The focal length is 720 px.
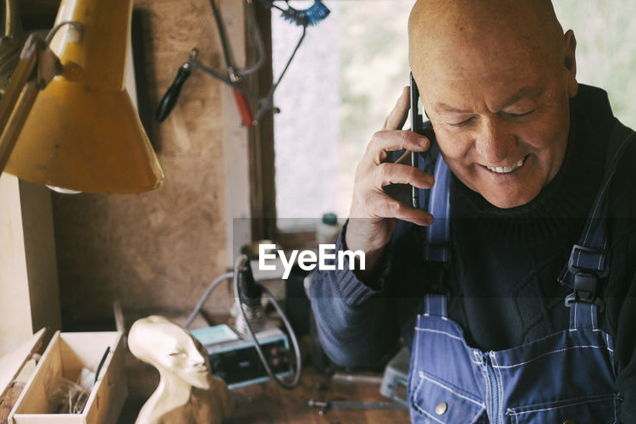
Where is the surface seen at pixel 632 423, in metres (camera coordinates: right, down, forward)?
(0.51, 0.34, 1.11)

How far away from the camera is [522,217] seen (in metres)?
1.28

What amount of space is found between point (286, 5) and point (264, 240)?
672mm

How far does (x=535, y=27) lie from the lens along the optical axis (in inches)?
42.5

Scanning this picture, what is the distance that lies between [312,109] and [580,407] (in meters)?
1.29

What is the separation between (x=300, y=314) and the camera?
6.60 feet

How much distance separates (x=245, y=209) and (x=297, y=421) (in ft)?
2.28

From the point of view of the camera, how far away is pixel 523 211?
127cm

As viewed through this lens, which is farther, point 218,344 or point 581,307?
point 218,344

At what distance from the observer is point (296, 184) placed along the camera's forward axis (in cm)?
226

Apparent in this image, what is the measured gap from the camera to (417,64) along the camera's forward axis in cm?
115

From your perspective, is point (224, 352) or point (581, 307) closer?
point (581, 307)

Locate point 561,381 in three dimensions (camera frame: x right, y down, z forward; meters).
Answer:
(0.42, 0.29, 1.21)

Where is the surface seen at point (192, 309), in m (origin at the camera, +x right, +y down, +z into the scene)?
(-0.37, 0.29, 2.19)

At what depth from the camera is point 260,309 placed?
1.92 metres

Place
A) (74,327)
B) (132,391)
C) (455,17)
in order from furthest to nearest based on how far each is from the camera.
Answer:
1. (74,327)
2. (132,391)
3. (455,17)

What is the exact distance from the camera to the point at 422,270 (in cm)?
138

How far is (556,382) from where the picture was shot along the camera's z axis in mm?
1211

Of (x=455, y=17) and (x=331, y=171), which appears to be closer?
(x=455, y=17)

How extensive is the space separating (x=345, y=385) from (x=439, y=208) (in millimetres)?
668

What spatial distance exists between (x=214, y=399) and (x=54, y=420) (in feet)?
1.06

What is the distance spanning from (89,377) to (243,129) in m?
0.79

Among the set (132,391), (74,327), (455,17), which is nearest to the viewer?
(455,17)
